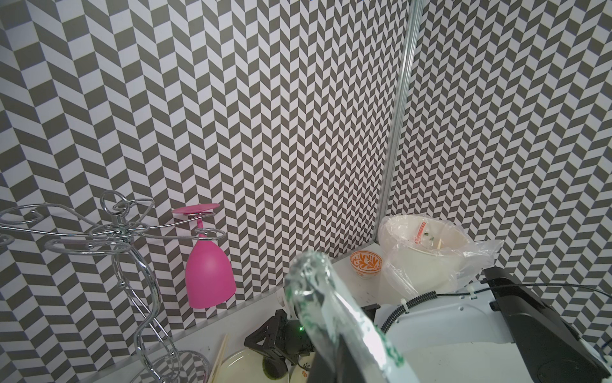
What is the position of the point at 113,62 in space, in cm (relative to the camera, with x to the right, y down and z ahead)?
(-31.4, -20.0, 32.0)

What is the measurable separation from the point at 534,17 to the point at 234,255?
884mm

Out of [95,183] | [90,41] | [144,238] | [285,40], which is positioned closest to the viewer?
[90,41]

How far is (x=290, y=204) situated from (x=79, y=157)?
0.40m

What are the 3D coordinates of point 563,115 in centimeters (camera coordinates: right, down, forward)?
(54.4, -19.6, 48.6)

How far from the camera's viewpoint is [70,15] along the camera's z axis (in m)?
0.28

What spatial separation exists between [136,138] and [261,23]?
0.31 meters

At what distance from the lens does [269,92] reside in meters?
0.47

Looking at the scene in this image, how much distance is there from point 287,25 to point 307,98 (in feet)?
0.45

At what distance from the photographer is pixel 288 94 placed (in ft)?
1.64

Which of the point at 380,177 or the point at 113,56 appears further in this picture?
the point at 380,177

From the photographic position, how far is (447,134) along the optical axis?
2.186 ft

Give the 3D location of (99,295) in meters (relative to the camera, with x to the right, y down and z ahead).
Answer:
(-0.422, 0.157, 0.400)

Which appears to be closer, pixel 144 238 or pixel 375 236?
pixel 144 238

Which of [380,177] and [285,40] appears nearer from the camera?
[285,40]

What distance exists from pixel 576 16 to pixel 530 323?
0.62m

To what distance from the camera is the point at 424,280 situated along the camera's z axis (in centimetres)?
43.7

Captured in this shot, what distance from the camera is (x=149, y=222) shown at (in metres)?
0.41

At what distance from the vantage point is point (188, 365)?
1.440ft

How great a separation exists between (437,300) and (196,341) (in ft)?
1.73

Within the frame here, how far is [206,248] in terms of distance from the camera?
0.40 metres

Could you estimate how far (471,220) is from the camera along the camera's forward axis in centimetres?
66.1

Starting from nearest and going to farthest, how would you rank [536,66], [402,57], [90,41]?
[90,41] < [536,66] < [402,57]
